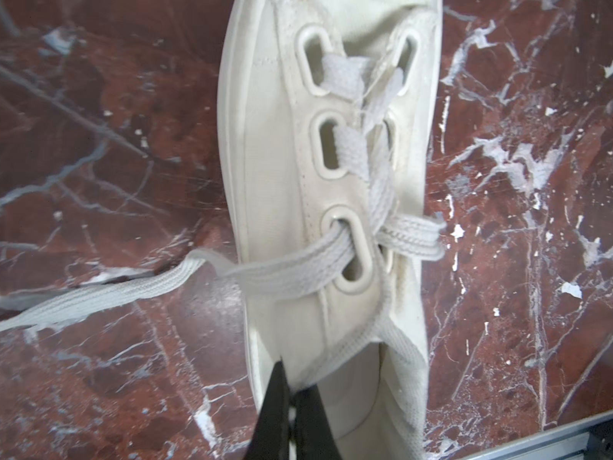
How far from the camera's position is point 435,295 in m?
0.20

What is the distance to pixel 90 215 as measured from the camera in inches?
5.35

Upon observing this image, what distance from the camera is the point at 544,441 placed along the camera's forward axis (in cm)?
28.0

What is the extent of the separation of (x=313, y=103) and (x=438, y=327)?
19.7 centimetres

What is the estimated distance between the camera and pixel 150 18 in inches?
4.76

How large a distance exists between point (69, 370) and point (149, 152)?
138 millimetres

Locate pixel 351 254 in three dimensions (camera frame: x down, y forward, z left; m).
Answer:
(0.007, 0.078, -0.013)

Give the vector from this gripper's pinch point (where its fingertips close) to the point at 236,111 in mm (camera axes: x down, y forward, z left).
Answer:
(-92, 2, 21)

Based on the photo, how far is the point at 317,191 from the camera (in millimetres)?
80

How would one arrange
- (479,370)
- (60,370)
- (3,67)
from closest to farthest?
(3,67) < (60,370) < (479,370)

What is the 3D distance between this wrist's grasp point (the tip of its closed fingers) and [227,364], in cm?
10.4

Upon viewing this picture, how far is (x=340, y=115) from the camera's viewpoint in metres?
0.08

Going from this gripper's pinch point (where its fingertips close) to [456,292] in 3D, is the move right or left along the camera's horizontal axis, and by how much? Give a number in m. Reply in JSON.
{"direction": "right", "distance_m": 0.120}

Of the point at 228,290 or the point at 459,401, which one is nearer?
the point at 228,290

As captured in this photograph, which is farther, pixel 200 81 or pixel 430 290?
pixel 430 290

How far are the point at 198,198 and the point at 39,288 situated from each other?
102mm

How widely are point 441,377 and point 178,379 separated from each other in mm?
209

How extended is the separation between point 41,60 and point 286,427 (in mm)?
178

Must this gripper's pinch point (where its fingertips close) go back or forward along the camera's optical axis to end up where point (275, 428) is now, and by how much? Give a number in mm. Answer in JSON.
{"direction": "back", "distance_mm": 30}

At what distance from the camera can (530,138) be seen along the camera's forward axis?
0.18m

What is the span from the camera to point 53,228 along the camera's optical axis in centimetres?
13.3

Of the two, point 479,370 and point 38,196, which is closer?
point 38,196

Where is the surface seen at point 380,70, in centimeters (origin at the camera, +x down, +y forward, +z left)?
(-5.7, 10.1, -2.8)

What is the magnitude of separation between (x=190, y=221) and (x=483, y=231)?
204mm

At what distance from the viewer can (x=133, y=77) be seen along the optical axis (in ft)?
0.41

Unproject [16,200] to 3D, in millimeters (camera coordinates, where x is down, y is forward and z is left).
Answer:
(-14, 126, 151)

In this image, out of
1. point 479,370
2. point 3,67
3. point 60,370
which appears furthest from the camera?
point 479,370
